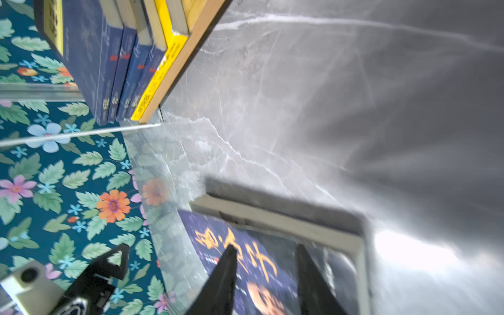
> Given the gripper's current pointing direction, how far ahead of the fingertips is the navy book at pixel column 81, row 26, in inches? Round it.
Around 5 in.
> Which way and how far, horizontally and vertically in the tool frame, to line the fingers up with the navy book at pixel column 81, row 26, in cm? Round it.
16 cm left, then 11 cm up.
